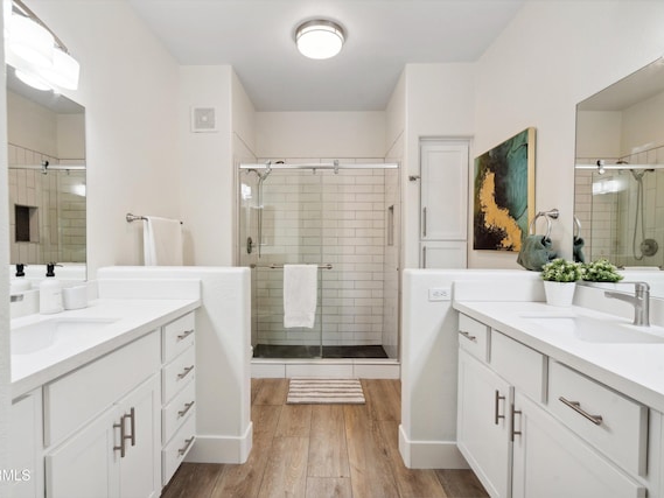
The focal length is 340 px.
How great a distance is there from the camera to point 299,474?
5.64 ft

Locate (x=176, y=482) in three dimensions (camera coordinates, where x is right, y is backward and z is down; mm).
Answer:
(-769, -1637, 1152)

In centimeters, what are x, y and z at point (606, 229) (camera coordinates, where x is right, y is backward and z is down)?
(126, -160, -9)

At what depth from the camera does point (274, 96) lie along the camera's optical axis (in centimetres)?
339

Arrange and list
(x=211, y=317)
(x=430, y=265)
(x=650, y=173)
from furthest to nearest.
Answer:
(x=430, y=265)
(x=211, y=317)
(x=650, y=173)

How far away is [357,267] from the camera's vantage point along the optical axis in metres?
3.71

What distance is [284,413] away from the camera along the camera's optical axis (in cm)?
233

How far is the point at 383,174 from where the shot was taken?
3.64 metres

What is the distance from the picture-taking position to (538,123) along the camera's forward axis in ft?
6.75

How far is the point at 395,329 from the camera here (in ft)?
10.3

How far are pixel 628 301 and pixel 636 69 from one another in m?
0.95

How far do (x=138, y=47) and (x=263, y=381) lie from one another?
8.73 ft

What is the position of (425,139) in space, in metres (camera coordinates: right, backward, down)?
(0.81, -2.97, -0.95)

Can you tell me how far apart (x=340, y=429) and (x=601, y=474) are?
1563 mm

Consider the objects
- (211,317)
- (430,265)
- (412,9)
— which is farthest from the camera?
(430,265)

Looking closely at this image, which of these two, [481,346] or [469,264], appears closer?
[481,346]

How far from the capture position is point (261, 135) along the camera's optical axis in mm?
3796

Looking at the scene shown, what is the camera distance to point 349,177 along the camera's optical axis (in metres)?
3.56

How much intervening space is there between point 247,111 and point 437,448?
326cm

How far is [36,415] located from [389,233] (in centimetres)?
303

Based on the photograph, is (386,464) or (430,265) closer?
(386,464)

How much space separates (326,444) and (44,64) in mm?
2329
